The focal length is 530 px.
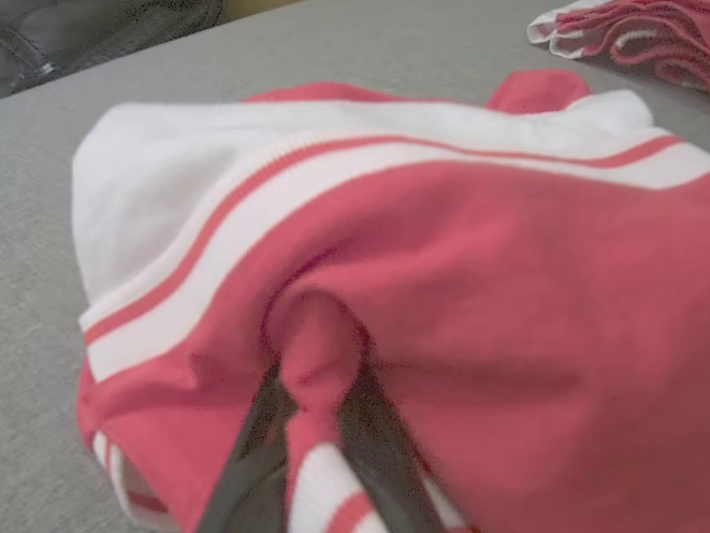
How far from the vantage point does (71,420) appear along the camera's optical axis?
0.131 metres

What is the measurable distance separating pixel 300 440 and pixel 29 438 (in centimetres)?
9.5

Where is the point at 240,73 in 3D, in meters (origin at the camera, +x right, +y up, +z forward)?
(-0.064, 0.106, 0.292)

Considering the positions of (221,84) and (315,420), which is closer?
(315,420)

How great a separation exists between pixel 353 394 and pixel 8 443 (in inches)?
3.96

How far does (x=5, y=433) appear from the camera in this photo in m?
0.127

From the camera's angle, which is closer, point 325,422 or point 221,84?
point 325,422

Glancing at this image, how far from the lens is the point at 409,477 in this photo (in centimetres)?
6.8

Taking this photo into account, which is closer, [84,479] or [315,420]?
[315,420]

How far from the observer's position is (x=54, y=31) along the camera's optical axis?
38.4 cm

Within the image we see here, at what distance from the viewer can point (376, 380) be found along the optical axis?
0.086m

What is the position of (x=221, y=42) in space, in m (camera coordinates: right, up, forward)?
(-0.085, 0.142, 0.336)

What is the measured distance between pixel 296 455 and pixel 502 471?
32 millimetres

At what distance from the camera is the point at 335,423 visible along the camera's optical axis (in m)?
0.076

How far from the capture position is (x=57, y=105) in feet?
0.869

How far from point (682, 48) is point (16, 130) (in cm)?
33.8

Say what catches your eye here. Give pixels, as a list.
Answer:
- garment (542, 332)

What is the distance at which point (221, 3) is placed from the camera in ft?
1.643
